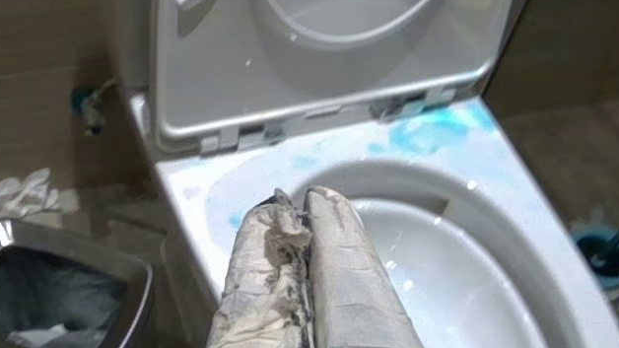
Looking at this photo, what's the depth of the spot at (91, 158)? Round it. Somewhere near 115 cm.
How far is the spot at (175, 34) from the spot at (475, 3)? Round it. Approximately 31 cm.
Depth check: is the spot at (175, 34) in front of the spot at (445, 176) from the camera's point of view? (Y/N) Y
